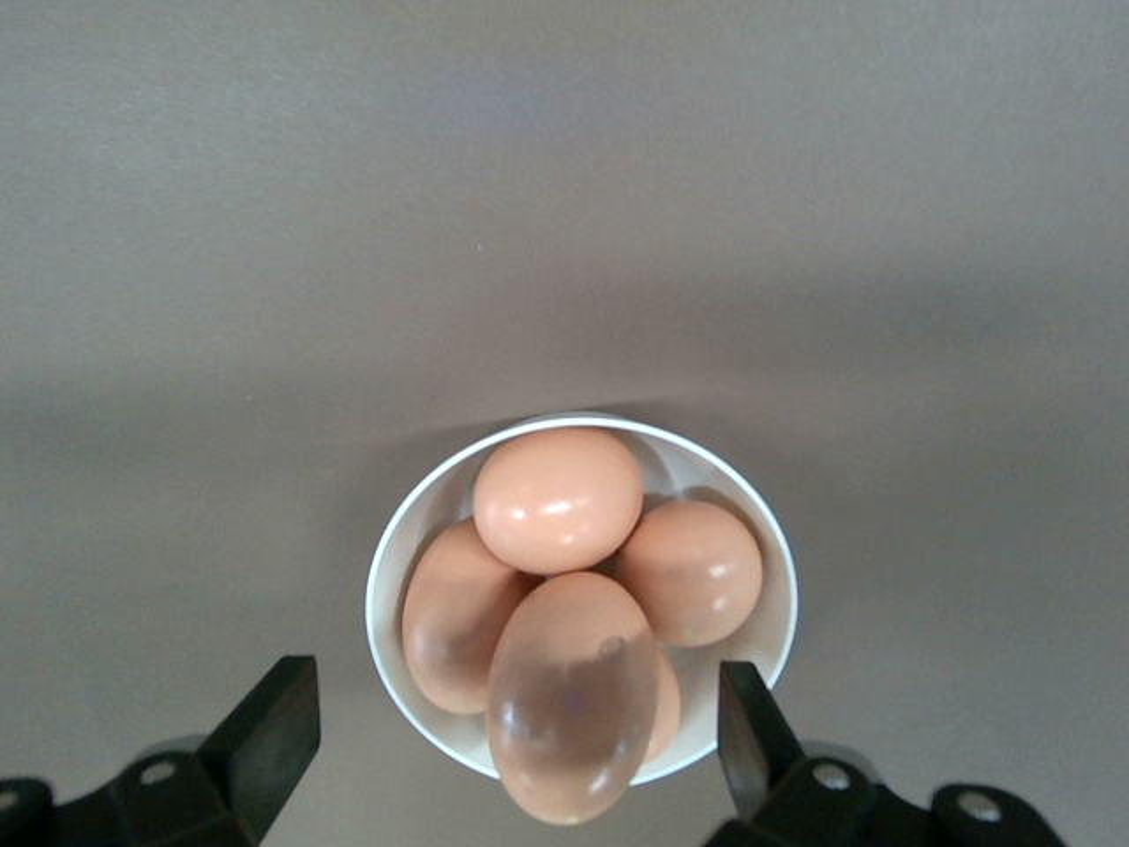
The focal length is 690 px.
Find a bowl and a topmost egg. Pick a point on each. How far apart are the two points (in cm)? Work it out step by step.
Bowl: pixel (380, 583), depth ~ 18.7 cm
Topmost egg: pixel (574, 697), depth ~ 15.8 cm
Gap across the image ~ 5.7 cm
Depth gap = 18.7 - 15.8 = 2.9 cm
Total distance = sqrt(gap across the image**2 + depth gap**2) = sqrt(5.7**2 + 2.9**2) = 6.4 cm
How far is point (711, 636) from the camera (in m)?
0.190
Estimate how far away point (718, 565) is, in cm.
18.5
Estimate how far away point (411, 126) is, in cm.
19.1
